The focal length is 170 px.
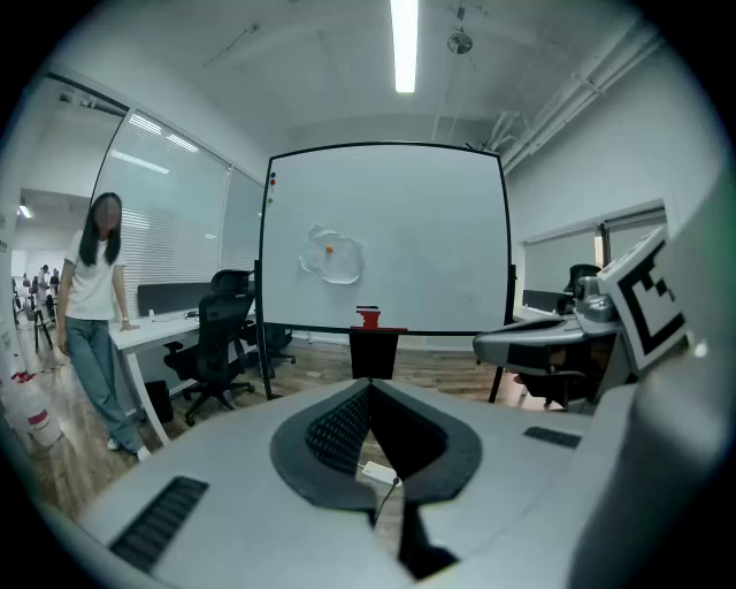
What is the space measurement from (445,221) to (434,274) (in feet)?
0.793

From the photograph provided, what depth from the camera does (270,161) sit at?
2.398ft

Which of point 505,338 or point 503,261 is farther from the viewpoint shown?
point 503,261

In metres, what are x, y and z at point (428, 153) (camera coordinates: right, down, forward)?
(0.283, -0.672, 0.667)

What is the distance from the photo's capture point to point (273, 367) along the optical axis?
1913 millimetres

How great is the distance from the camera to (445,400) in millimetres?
75

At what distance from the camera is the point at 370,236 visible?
0.723 metres

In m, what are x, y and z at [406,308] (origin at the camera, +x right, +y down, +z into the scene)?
(0.163, 0.061, 0.735)

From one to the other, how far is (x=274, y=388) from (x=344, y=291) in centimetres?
148.8

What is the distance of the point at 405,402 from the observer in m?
0.077

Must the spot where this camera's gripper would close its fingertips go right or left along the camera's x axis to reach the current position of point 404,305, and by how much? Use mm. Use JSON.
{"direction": "right", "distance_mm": 145}

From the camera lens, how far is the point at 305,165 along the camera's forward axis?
2.358ft

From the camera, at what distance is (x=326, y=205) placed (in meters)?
0.728

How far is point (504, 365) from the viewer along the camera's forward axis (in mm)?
121

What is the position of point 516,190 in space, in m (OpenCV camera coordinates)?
(2.124, -1.500, 1.813)

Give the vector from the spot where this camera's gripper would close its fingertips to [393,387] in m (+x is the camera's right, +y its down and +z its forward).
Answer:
(0.007, 0.001, -0.015)

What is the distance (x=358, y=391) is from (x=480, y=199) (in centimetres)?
92.3

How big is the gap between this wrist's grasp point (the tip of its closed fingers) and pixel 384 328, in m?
0.650

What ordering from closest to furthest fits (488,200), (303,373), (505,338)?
(505,338), (488,200), (303,373)

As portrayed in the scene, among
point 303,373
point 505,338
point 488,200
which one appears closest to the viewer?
point 505,338

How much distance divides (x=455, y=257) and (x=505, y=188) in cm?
47.4

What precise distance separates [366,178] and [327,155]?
0.811 feet

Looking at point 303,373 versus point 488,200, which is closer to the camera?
point 488,200

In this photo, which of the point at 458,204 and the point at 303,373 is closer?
the point at 458,204

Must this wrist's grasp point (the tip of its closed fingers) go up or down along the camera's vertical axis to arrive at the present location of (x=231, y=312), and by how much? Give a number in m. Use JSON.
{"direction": "down", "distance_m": 0.065}

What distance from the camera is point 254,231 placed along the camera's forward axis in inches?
82.33

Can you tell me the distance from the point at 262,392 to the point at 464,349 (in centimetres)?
283.1
